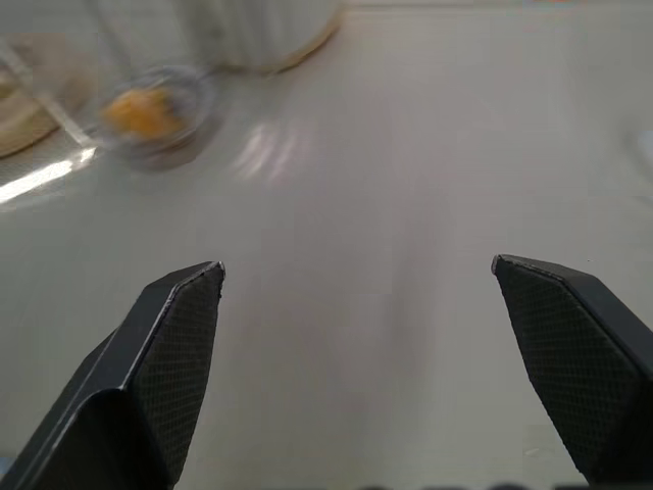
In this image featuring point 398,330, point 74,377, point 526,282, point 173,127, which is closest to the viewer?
point 74,377

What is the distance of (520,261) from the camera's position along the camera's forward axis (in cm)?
9.2

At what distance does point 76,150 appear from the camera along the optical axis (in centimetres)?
30.0

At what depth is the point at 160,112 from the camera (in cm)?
28.0

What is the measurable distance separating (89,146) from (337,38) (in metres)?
0.21

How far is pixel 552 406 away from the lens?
0.256 feet

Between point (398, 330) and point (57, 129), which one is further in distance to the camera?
point (57, 129)

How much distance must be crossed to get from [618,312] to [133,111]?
0.953 feet

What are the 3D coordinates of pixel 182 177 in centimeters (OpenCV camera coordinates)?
(-9.3, -4.6, 27.0)

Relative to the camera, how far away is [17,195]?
284 millimetres

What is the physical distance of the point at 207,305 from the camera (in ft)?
0.29

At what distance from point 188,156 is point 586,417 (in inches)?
10.56

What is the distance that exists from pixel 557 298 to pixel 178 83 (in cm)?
32.3

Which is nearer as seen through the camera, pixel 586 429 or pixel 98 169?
pixel 586 429

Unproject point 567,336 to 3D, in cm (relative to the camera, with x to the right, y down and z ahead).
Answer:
(4.5, 1.7, 7.3)

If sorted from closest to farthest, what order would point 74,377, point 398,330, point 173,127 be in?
point 74,377 < point 398,330 < point 173,127

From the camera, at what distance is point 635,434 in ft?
0.20

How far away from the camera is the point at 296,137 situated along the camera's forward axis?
273mm

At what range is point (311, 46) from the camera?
319 millimetres

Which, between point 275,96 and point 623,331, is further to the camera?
point 275,96

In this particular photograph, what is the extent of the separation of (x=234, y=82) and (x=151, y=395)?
29.6 cm

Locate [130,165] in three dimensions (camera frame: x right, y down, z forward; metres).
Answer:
(-0.135, -0.056, 0.284)
